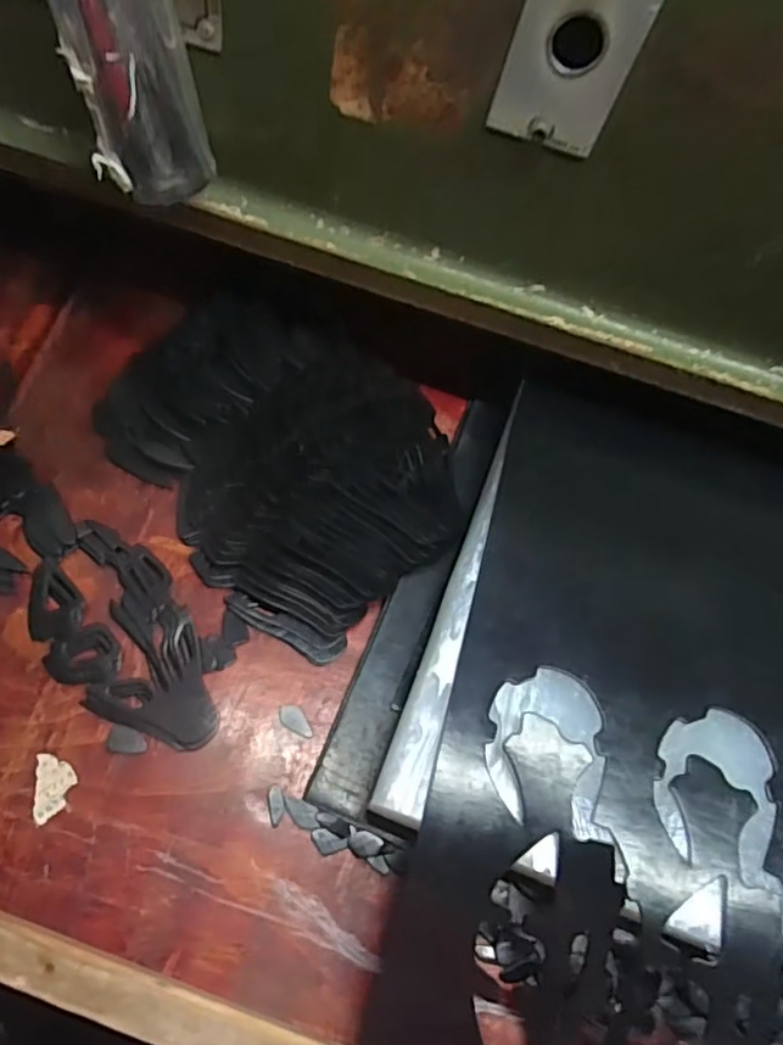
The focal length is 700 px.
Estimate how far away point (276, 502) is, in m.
0.518
